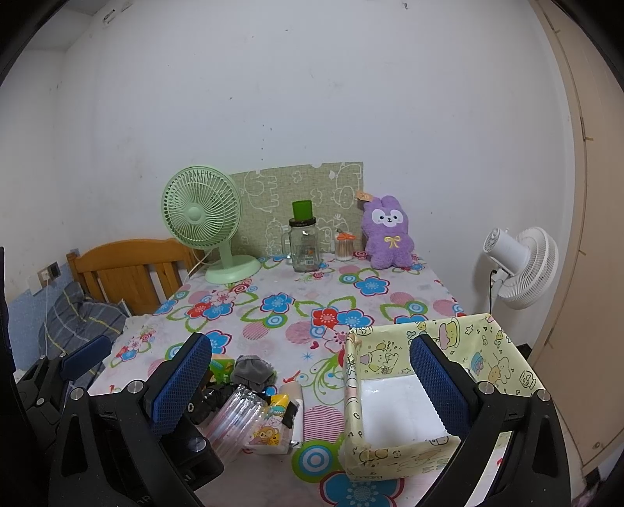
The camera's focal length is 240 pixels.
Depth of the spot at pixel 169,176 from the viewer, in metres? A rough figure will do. I'd estimate 0.70 m.
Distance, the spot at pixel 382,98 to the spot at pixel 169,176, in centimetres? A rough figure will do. Roughly 74 cm.
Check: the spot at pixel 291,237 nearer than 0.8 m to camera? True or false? True
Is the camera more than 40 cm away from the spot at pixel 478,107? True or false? True
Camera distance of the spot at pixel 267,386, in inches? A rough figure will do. I'd estimate 12 in.
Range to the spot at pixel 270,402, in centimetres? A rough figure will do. I'd say 25 cm.
